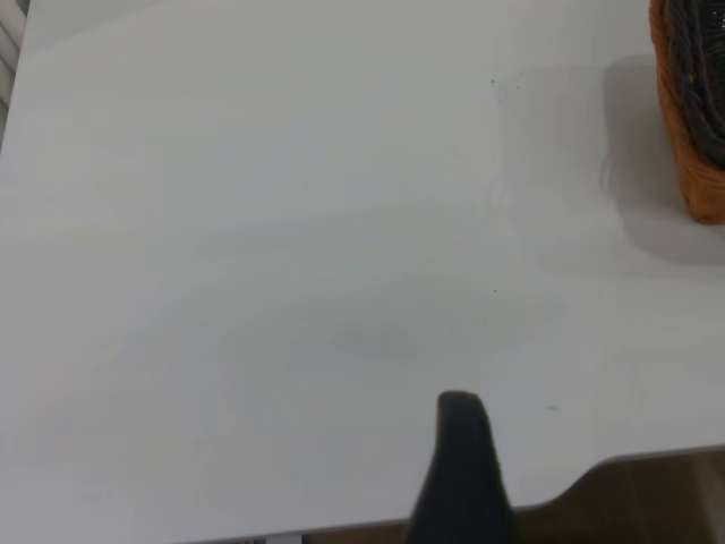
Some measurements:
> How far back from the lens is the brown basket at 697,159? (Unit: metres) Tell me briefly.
In camera coordinates, the brown basket at 697,159 has a depth of 0.46 m.
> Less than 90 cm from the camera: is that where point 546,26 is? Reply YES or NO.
YES
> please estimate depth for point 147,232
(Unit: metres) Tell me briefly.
From the viewpoint of this photo, point 147,232 is 0.56 m away.
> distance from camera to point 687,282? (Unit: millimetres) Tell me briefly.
The range from the camera to point 687,282 is 516 mm.
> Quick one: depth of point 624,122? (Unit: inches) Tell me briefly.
The camera is separated from point 624,122 by 23 in.
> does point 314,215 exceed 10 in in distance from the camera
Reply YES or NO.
YES
